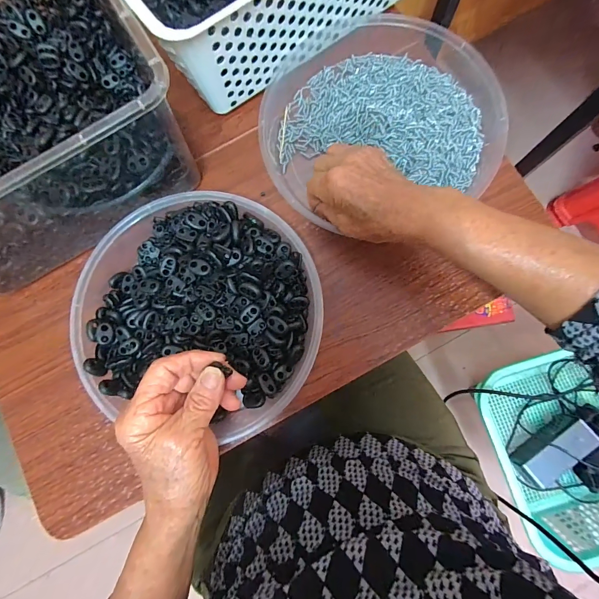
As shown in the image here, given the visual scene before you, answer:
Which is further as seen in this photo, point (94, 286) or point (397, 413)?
point (397, 413)

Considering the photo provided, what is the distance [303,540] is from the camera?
11.03 inches

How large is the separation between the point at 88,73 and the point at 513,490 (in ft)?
2.59

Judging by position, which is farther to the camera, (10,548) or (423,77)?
(10,548)

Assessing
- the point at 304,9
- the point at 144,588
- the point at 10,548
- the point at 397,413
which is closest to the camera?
the point at 144,588

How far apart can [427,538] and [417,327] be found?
16.9 centimetres

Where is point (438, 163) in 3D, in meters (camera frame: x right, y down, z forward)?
(0.135, -0.132, 0.317)

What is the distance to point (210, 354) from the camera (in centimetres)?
25.0

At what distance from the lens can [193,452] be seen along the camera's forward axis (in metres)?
0.22

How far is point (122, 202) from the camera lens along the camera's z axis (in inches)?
12.20

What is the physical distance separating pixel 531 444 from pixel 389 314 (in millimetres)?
456

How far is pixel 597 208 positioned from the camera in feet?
2.47

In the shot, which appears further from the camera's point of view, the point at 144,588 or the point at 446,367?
the point at 446,367

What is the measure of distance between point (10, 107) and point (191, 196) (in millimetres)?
224

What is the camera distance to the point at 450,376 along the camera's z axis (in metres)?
0.84

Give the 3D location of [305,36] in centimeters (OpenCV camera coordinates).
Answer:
(0.6, -26.7, 33.0)

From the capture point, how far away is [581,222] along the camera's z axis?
808 millimetres

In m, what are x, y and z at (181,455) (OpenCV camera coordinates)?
(-0.078, 0.102, 0.218)

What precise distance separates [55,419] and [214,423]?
0.17 m

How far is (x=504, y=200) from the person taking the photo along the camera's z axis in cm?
33.6

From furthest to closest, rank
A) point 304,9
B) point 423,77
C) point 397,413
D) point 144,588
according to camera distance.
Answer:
point 397,413
point 423,77
point 304,9
point 144,588

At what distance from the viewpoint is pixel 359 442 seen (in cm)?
36.7

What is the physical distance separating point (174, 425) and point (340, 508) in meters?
0.17
